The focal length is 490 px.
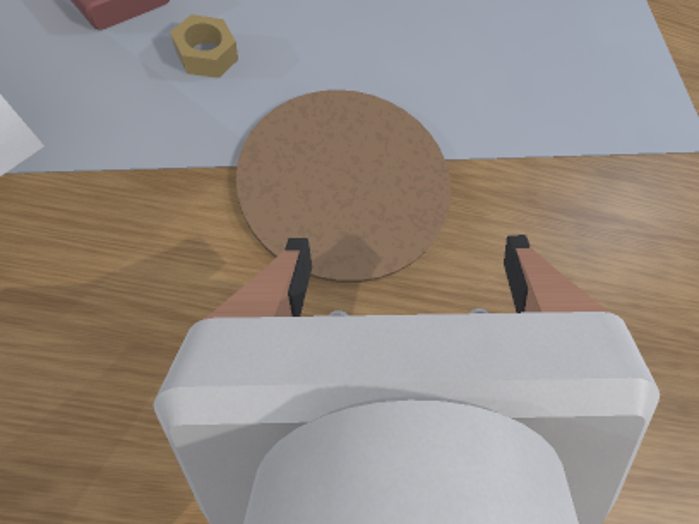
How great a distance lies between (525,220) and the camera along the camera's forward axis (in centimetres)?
24.2

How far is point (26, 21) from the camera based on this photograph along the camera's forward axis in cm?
24.6

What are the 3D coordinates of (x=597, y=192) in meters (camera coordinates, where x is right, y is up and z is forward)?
(0.137, 0.038, 0.253)

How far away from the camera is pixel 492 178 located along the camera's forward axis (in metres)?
0.248

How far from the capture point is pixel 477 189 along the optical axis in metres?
0.245

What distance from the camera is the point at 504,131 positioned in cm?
25.7

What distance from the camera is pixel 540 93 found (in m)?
0.269

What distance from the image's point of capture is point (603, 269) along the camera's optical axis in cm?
23.8

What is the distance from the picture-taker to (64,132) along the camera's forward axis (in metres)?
0.230

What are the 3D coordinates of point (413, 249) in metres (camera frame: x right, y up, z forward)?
(0.031, 0.007, 0.226)
